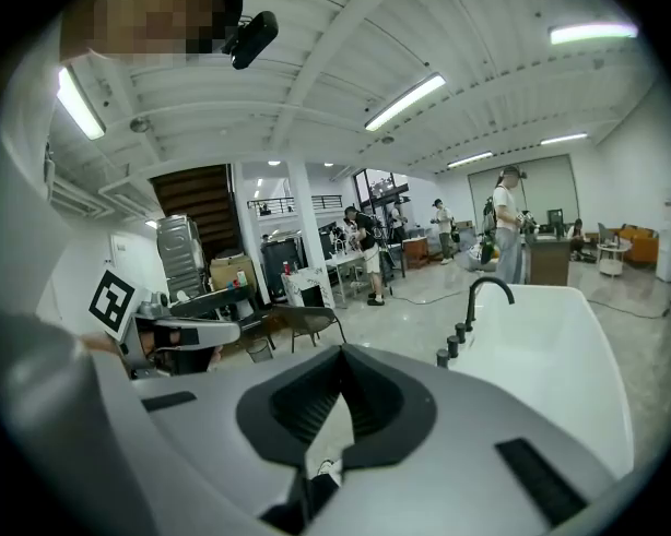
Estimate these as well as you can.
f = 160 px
Identify whichever of the spot at pixel (x=207, y=206) and the spot at pixel (x=248, y=264) lies farther from the camera.
=> The spot at pixel (x=207, y=206).
distance camera the spot at pixel (x=374, y=313)
Roughly is fine.
=> 2.2 m.
Let me know the depth of the spot at pixel (x=452, y=348). Roughly is fine.
=> 0.5 m.
Depth estimate for the spot at pixel (x=317, y=134), please. Roughly is fine.
=> 2.2 m.
